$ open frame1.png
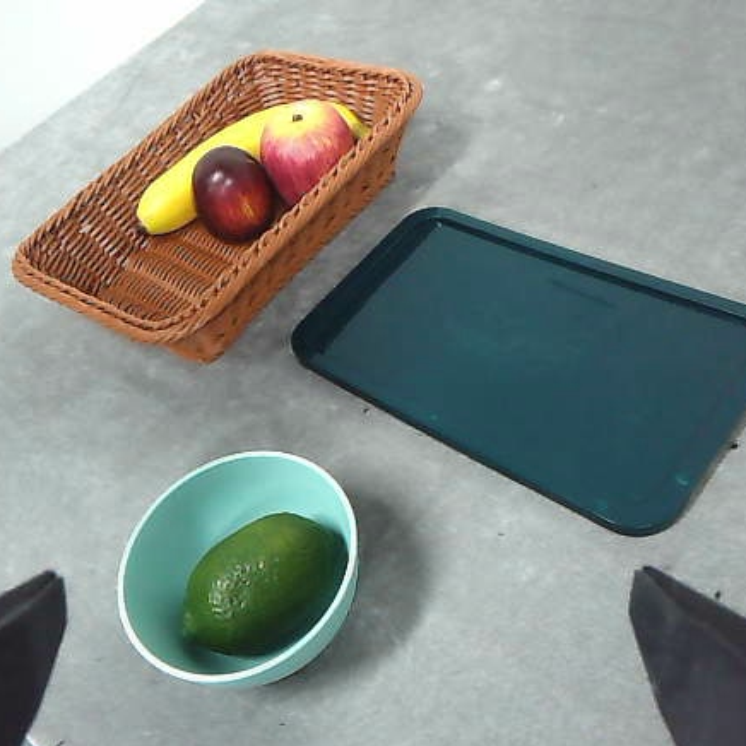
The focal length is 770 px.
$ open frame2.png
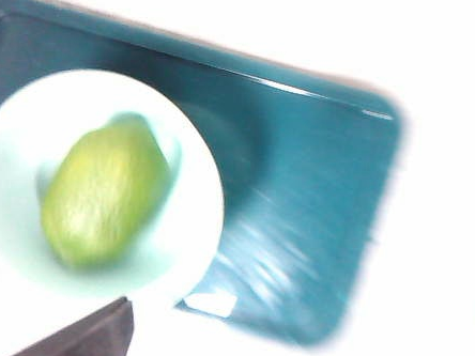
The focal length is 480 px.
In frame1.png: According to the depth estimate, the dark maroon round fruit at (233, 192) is 0.556 metres from the camera.
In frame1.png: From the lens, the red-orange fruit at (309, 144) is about 0.548 metres away.
